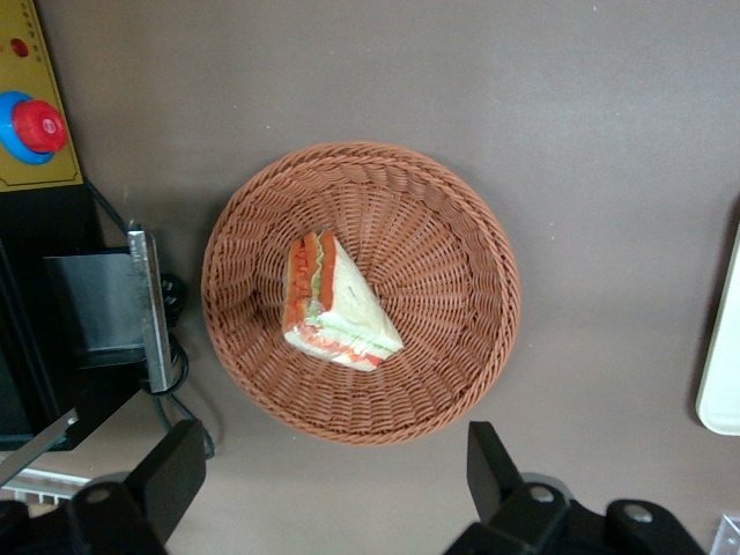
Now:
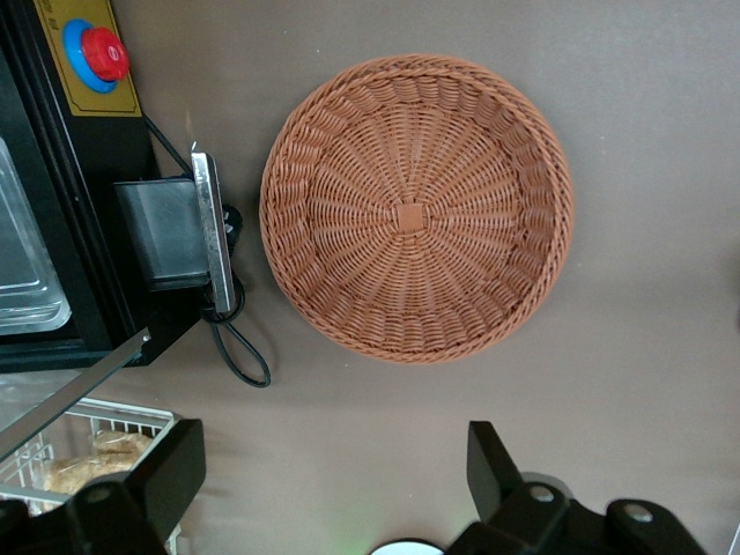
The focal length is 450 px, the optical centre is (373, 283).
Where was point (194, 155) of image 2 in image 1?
[131, 233]
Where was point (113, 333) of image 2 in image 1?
[33, 419]
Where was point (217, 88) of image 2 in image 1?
[165, 157]
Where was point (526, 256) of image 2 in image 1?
[476, 338]
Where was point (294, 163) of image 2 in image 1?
[239, 240]
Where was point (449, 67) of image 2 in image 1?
[395, 157]
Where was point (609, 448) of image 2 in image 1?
hidden
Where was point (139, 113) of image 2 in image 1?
[80, 180]
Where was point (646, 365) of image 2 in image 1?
[598, 446]
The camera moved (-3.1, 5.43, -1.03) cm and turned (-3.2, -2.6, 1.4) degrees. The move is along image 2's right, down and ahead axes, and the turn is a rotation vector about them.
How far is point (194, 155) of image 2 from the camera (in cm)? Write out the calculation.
Match in image 1: (131, 233)
Lens distortion: small
Corrected for the turn = (131, 233) rotated by (3.2, 2.6, -1.4) degrees = (154, 214)
Shift in y = 214 - 155 = 59 px
Pixels from centre = 214 - 283 = -69 px
Depth = (focal length * move down - pixels from centre * move ahead) / shift = (450 * 5.43 - (-69) * (-1.03)) / 59 = (2443.5 - 71.07) / 59 = 2372.43 / 59 = 40.2 cm
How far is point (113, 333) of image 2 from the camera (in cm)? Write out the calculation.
Match in image 1: (33, 419)
Lens distortion: small
Corrected for the turn = (33, 419) rotated by (3.2, 2.6, -1.4) degrees = (72, 396)
Shift in y = 396 - 333 = 63 px
Pixels from centre = 396 - 283 = 113 px
Depth = (focal length * move down - pixels from centre * move ahead) / shift = (450 * 5.43 - 113 * (-1.03)) / 63 = (2443.5 - (-116.39)) / 63 = 2559.89 / 63 = 40.6 cm
